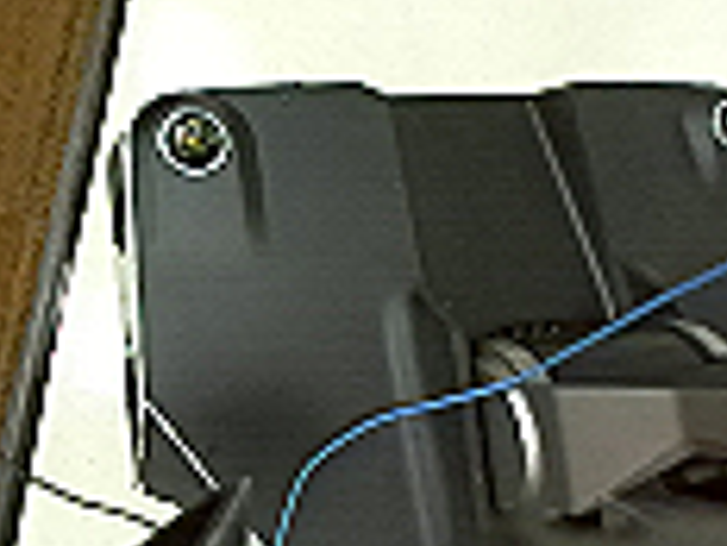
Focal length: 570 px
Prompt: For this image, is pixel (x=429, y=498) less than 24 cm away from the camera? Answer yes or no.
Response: No.

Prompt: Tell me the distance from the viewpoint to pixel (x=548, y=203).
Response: Roughly 55.0 cm.

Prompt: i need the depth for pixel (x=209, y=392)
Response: Roughly 39.3 cm.

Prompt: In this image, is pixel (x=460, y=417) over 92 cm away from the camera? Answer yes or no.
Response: No.

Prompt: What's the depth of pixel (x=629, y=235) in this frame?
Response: Roughly 53.7 cm.

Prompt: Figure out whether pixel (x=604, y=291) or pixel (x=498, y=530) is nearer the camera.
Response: Pixel (x=498, y=530).

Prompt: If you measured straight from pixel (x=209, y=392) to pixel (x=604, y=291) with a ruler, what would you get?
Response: Roughly 36.0 cm.

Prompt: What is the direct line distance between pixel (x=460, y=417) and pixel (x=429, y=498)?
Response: Roughly 6.0 cm.

